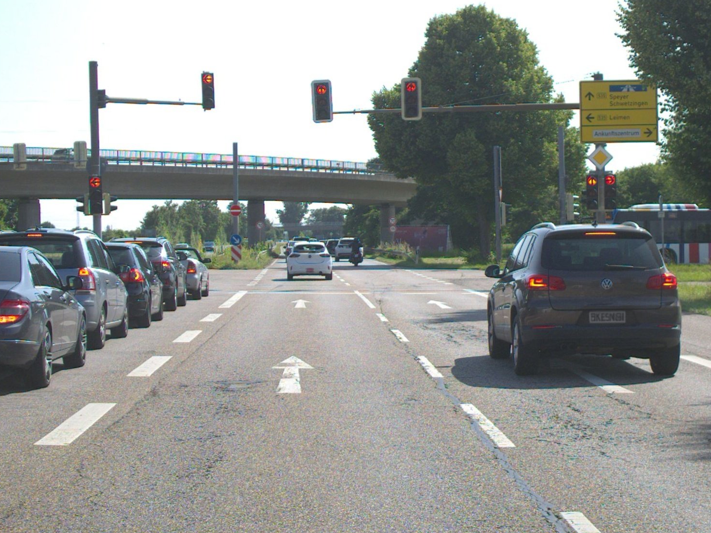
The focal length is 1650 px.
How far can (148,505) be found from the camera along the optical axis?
367 inches

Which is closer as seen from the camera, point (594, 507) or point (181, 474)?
point (594, 507)

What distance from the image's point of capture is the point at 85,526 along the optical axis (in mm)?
8559

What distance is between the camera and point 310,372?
728 inches

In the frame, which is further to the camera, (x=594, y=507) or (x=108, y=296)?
(x=108, y=296)

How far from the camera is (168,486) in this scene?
10.0 m

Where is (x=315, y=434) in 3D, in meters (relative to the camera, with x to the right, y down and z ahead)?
(-0.31, 1.28, 12.63)

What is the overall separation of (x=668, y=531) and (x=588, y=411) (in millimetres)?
6048

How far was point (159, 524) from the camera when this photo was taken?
28.7 ft

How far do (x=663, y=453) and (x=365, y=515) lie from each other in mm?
3514

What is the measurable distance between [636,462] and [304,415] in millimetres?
3620

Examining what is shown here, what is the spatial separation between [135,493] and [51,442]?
2484mm

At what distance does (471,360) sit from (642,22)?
2169 cm

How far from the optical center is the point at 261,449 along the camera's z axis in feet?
38.5

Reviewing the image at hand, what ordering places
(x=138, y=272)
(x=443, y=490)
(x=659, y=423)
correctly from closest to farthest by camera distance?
(x=443, y=490)
(x=659, y=423)
(x=138, y=272)

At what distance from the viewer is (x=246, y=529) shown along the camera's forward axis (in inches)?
334

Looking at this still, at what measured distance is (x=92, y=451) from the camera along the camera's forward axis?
11677mm

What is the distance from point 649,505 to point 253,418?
5.14 m

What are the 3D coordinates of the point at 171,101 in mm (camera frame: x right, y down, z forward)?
(-5635, -5023, 50558)

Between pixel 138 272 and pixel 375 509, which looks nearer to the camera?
pixel 375 509

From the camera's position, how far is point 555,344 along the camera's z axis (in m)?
17.2

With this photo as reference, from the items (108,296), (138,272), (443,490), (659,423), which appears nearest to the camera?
(443,490)

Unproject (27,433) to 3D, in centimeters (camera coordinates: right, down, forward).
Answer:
(-252, 128, 1265)
